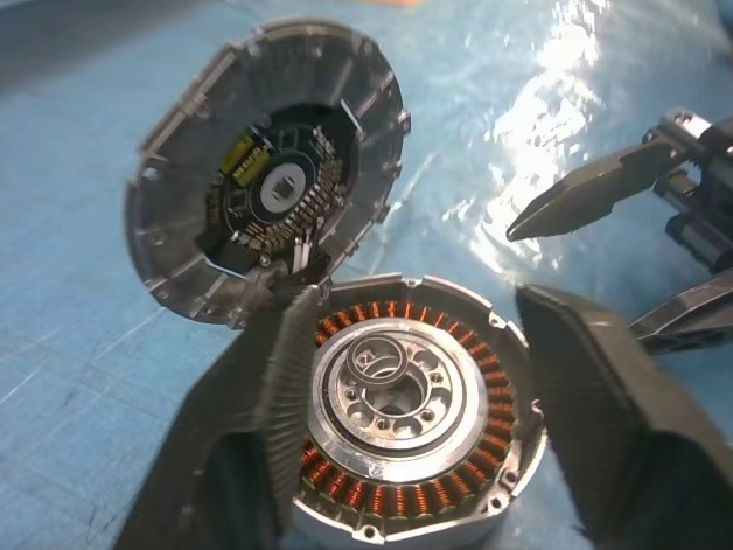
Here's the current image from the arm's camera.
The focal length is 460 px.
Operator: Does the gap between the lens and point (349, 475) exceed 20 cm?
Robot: No
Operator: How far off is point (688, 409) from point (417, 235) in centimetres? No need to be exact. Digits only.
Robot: 20
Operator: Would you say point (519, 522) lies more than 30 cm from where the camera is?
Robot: No
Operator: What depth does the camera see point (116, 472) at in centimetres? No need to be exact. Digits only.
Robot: 16
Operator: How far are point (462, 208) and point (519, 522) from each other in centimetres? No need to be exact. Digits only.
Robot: 17
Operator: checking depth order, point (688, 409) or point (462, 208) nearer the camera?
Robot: point (688, 409)
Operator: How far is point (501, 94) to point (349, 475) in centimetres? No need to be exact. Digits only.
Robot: 35
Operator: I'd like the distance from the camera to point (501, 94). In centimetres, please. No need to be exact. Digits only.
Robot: 39
